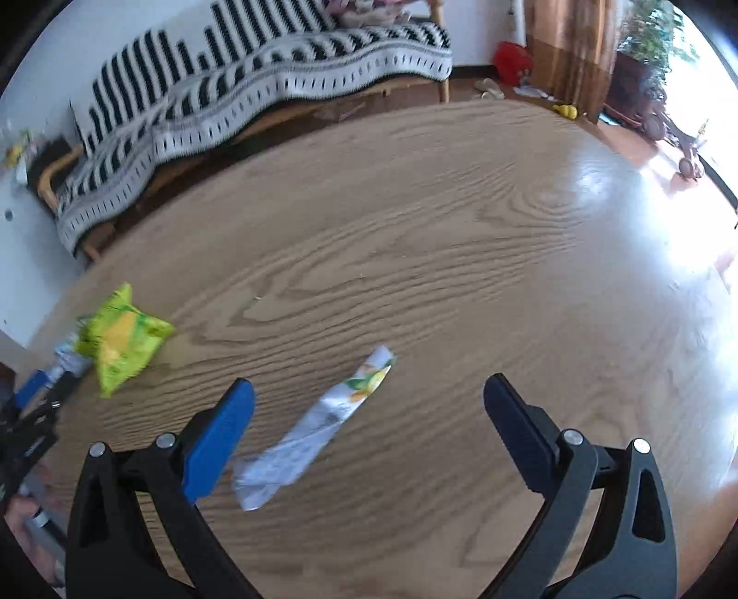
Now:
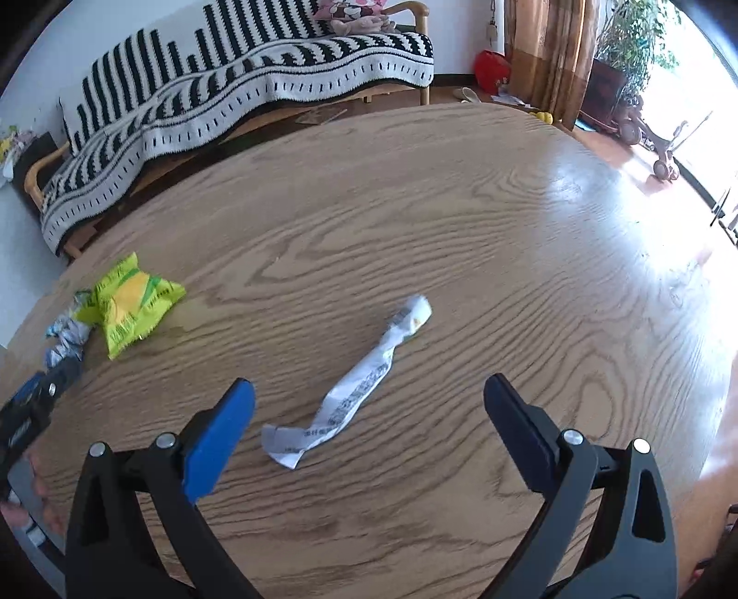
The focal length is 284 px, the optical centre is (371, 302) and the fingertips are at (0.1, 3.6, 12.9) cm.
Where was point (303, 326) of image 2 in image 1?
[281, 378]
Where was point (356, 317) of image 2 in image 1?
[335, 372]
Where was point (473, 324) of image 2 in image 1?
[465, 387]
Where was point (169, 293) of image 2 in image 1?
[157, 332]
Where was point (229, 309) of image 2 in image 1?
[213, 351]
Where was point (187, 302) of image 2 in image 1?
[175, 338]
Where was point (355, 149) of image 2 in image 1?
[358, 159]
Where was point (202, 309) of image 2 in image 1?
[188, 348]
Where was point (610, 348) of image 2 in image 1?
[621, 412]
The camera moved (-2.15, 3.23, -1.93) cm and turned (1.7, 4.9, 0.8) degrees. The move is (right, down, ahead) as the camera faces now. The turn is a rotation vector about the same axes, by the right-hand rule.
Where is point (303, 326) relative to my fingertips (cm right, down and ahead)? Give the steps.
In image 1: (281, 378)
Lens distortion: small
Corrected for the turn = (281, 378) rotated by (-1.7, -4.9, -0.8) degrees = (254, 391)
Parallax in y = 391 - 326 = 65 px
Pixels from centre = 391 - 302 = 89 px
Depth = (focal length * move down - pixels from centre * move ahead) / parallax = (284 * 3.23 - 89 * (-1.93)) / 65 = (917.32 - (-171.77)) / 65 = 1089.09 / 65 = 16.8 cm
Right of the camera = (x - centre x) * depth / focal length = (303 - 371) * 16.8 / 284 = -4.0 cm
Down from the camera = (y - centre y) * depth / focal length = (326 - 302) * 16.8 / 284 = 1.4 cm
Offset = (right, down, depth) - fingertips = (-4.0, 1.4, 16.8) - (0.1, 3.6, 12.9) = (-4.1, -2.2, 3.9) cm
Would the fingertips close on that exact spot? no
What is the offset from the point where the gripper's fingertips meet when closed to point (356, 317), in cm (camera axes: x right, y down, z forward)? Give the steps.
In image 1: (335, 372)
Lens distortion: small
Corrected for the turn = (335, 372) rotated by (-1.7, -4.9, -0.8) degrees = (311, 383)
Parallax in y = 383 - 317 = 66 px
Pixels from centre = 383 - 302 = 81 px
Depth = (focal length * move down - pixels from centre * move ahead) / parallax = (284 * 3.23 - 81 * (-1.93)) / 66 = (917.32 - (-156.33)) / 66 = 1073.65 / 66 = 16.3 cm
Right of the camera = (x - centre x) * depth / focal length = (356 - 371) * 16.3 / 284 = -0.9 cm
Down from the camera = (y - centre y) * depth / focal length = (317 - 302) * 16.3 / 284 = 0.9 cm
Offset = (right, down, depth) - fingertips = (-0.9, 0.9, 16.3) - (0.1, 3.6, 12.9) = (-1.0, -2.7, 3.4) cm
Would the fingertips close on that exact spot? no
